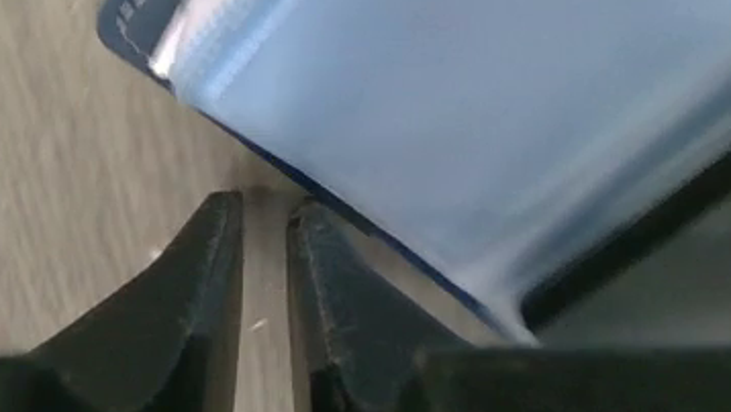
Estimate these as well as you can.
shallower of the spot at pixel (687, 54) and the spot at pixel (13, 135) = spot at pixel (687, 54)
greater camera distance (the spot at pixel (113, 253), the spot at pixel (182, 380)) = spot at pixel (113, 253)
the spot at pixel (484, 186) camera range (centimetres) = 13
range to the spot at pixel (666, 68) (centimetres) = 12
